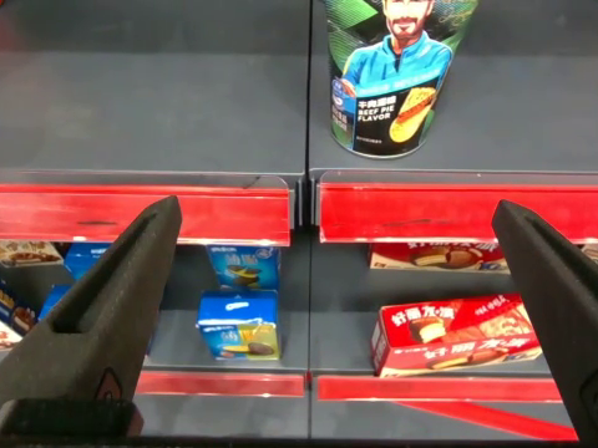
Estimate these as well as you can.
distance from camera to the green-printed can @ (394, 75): 215 mm
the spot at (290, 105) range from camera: 293 mm
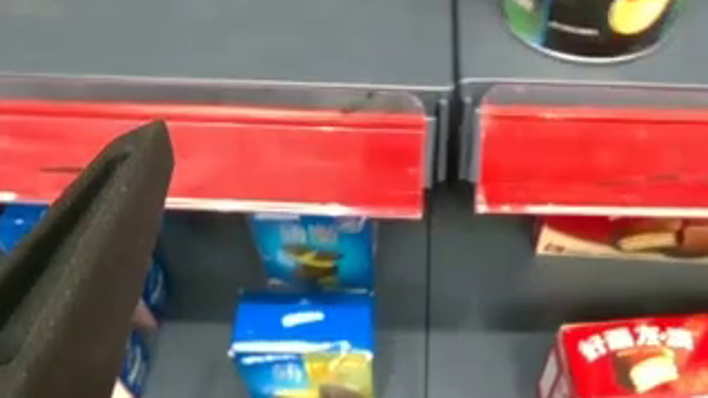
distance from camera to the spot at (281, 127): 249 mm
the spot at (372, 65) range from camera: 255 mm
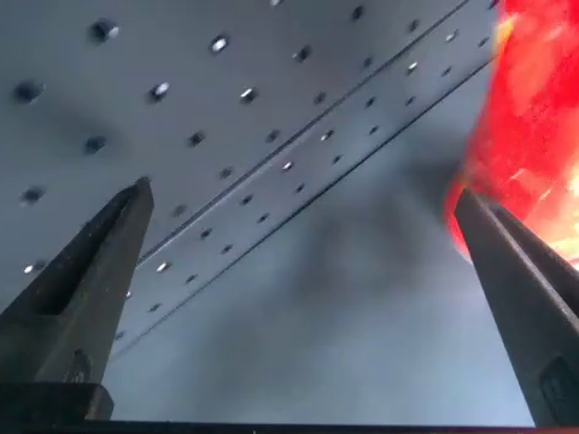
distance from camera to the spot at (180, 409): 197 mm
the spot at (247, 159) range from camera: 171 mm
